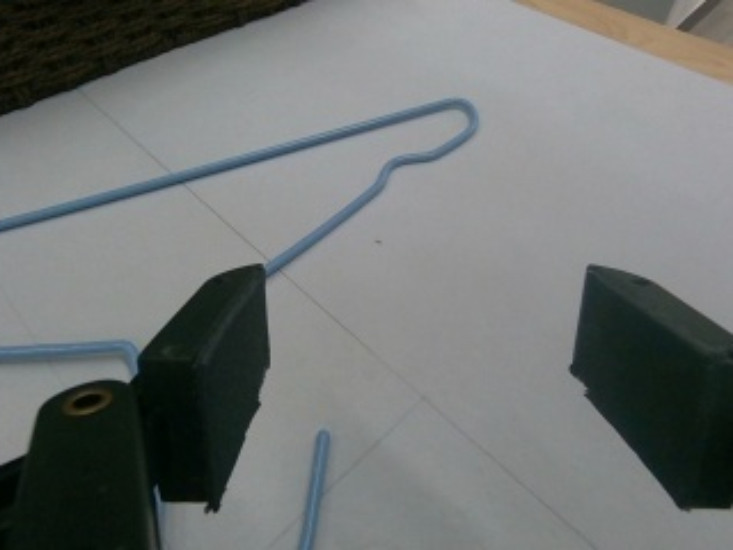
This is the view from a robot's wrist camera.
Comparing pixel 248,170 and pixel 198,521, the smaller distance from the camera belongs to pixel 198,521.
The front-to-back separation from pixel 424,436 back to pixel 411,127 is 112 millimetres.
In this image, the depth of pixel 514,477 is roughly 164 millimetres.
